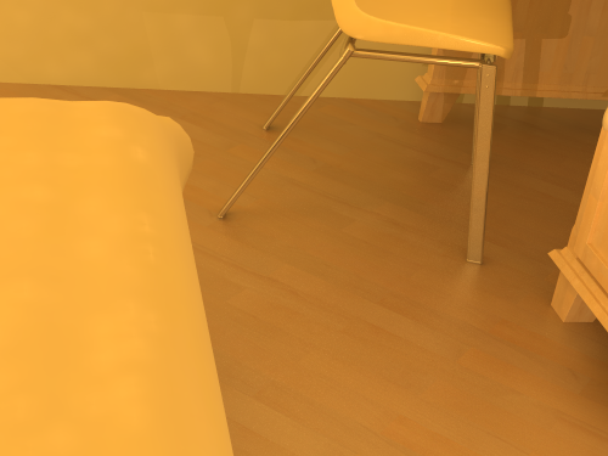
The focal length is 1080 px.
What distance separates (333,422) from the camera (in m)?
1.66

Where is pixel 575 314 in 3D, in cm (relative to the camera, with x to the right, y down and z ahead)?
(50, 16, 201)

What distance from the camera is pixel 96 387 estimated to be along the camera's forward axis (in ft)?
3.21

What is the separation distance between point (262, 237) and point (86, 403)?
121cm

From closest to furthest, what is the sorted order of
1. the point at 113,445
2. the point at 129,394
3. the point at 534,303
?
1. the point at 113,445
2. the point at 129,394
3. the point at 534,303

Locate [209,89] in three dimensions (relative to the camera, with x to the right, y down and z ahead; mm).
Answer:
(-247, -362, 2823)

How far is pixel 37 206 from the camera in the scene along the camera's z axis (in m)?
1.27

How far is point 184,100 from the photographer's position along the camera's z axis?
2.75m

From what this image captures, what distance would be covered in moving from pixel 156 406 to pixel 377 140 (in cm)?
178

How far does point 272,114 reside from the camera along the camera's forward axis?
2.63 m

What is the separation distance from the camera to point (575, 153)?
2.76 m

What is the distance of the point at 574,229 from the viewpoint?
6.50 feet

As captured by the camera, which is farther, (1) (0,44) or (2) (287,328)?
(1) (0,44)

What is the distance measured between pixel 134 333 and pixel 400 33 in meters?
1.12

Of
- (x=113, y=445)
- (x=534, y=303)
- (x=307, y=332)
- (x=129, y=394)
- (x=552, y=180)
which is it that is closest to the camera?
(x=113, y=445)

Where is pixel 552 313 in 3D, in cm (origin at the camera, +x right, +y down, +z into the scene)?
(47, 16, 204)

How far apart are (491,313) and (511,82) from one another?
962mm

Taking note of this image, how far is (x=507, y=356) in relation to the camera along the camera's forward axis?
6.20 ft

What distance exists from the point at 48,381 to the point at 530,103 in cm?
228

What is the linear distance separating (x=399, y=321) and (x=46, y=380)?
3.45 ft

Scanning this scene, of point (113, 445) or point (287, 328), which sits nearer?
point (113, 445)

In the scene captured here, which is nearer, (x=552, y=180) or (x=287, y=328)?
(x=287, y=328)

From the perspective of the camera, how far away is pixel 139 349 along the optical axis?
1.04 meters
